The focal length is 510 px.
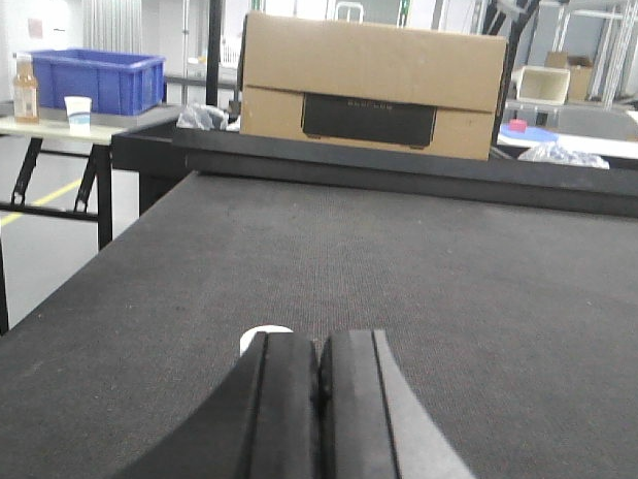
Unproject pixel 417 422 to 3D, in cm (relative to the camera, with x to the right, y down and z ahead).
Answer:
(1.5, 2.8, 8.1)

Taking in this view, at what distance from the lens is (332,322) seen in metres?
0.469

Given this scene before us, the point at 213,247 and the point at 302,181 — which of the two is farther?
the point at 302,181

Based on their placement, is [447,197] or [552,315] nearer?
[552,315]

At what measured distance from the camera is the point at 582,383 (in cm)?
41.7

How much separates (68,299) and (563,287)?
0.521m

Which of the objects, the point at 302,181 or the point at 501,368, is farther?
the point at 302,181

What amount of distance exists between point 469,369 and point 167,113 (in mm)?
1268

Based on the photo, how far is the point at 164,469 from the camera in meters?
0.067

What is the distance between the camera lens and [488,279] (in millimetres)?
594

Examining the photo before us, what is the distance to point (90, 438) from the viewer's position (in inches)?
12.21

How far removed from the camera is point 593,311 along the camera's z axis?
0.542 meters

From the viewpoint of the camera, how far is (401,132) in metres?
0.885

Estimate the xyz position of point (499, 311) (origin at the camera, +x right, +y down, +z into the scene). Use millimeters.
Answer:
(182, 72, 523)

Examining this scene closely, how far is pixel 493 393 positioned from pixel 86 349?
12.26 inches

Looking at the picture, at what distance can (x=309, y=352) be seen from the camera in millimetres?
100

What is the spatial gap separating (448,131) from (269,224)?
386 mm
